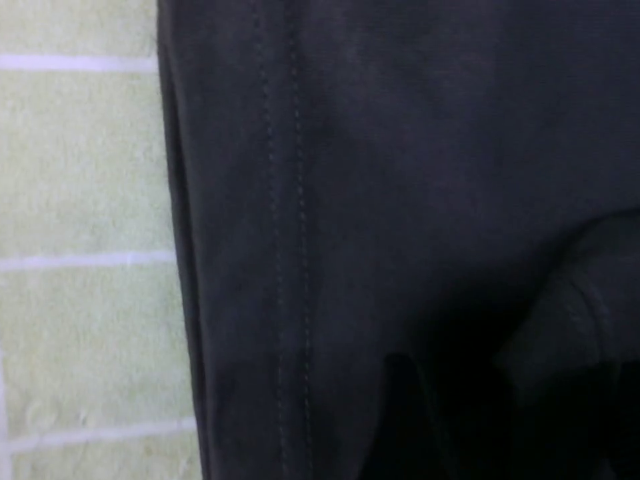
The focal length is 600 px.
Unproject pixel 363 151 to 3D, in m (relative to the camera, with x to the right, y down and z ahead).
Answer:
(0.009, -0.019, 0.128)

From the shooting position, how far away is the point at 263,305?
127 mm

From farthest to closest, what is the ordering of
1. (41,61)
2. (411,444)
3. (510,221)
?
(510,221)
(41,61)
(411,444)

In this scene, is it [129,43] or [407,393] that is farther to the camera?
[129,43]

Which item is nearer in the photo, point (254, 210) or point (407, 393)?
point (407, 393)

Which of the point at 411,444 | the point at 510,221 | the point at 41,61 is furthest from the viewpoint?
the point at 510,221

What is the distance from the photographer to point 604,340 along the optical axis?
129 millimetres

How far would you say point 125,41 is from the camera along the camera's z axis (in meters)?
0.120

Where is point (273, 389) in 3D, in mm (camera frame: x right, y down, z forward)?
(-10, 32, 130)

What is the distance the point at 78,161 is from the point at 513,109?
0.306ft

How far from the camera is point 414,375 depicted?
10.6cm

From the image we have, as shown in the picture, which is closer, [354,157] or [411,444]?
[411,444]

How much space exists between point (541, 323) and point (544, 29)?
64 millimetres

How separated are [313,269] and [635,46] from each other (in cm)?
8.9

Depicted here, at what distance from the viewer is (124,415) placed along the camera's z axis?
0.133m

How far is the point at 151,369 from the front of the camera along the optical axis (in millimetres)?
133

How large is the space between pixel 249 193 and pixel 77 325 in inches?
1.83

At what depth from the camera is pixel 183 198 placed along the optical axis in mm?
124

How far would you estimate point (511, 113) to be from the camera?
0.441ft

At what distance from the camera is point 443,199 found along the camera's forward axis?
0.133 meters

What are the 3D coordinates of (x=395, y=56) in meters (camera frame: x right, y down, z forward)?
(0.016, -0.038, 0.125)

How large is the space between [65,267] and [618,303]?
0.384ft

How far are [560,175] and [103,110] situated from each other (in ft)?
0.330
